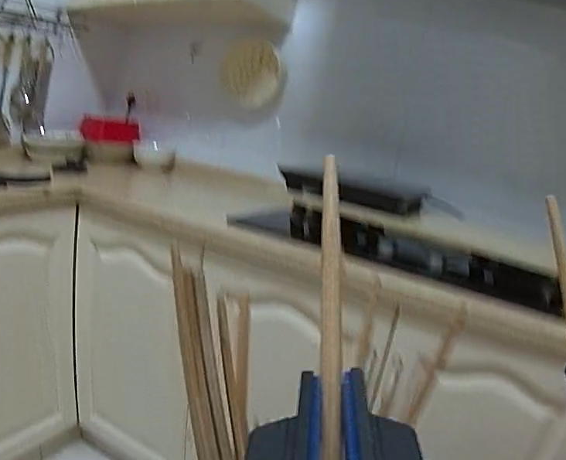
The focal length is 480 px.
Q1. What's the depth to pixel [407, 372] (cm)?
A1. 78.5 centimetres

Q2. Please identify which of pixel [20, 189] and pixel [38, 85] is nearest the camera.
A2. pixel [20, 189]

Q3. distance from pixel [371, 367] to pixel [171, 339] (cm)?
A3. 46.6 centimetres

Q4. please estimate depth for pixel [171, 339]
Answer in cm.
A4. 103.1 centimetres

Q5. Now determine: pixel [76, 78] or pixel [412, 190], which is farther from the camera?
A5. pixel [76, 78]

Q6. So how far away from us is pixel [371, 367] in this picture (cm)?
A6. 80.8 centimetres

